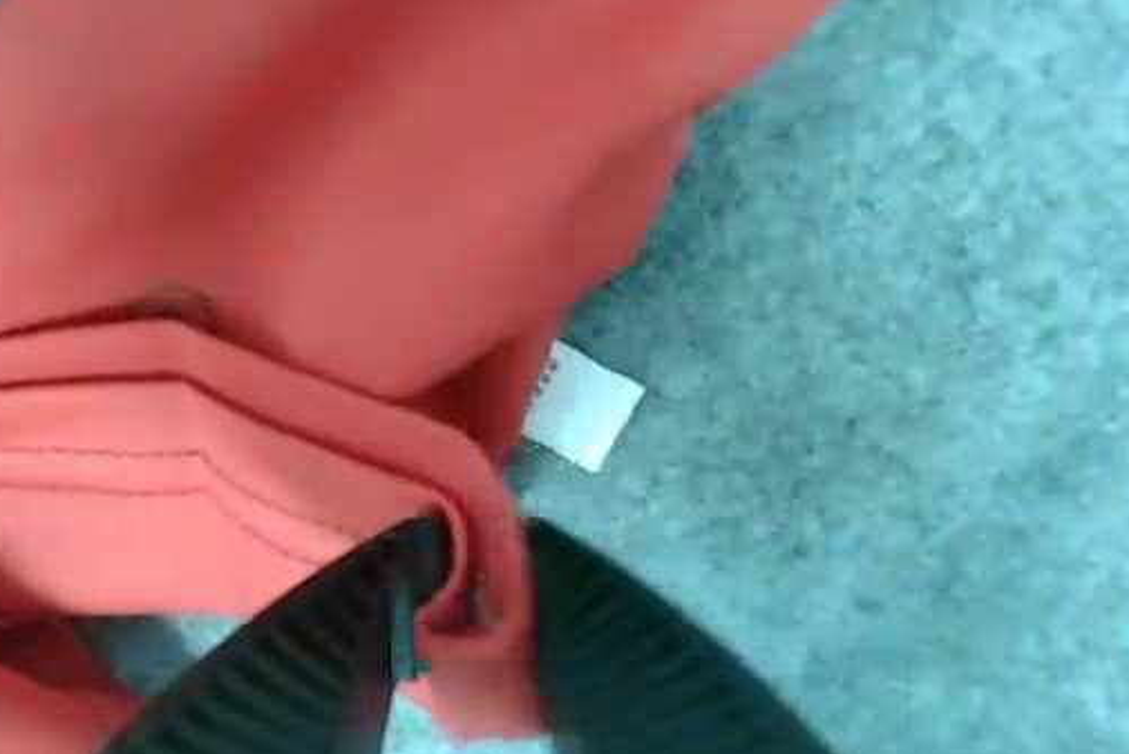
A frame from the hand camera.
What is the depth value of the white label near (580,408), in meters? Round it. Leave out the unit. 0.14
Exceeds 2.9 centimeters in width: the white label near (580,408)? No
